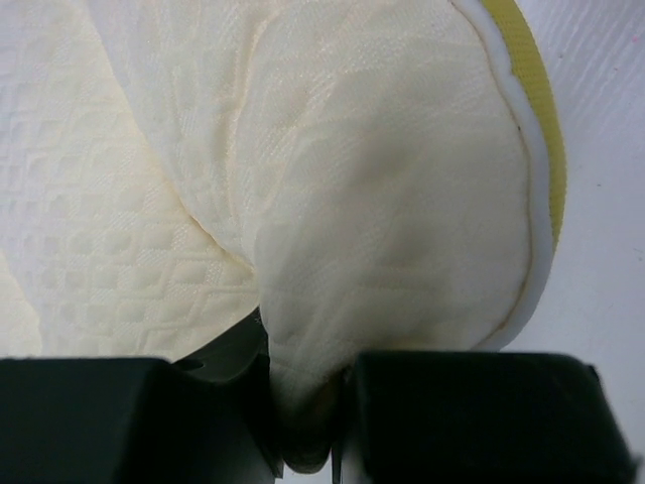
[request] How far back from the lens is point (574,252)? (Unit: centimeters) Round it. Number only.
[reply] 19
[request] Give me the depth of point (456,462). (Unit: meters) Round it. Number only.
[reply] 0.03
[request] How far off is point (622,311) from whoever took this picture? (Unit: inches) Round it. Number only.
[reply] 7
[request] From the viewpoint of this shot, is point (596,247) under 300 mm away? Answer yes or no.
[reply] Yes
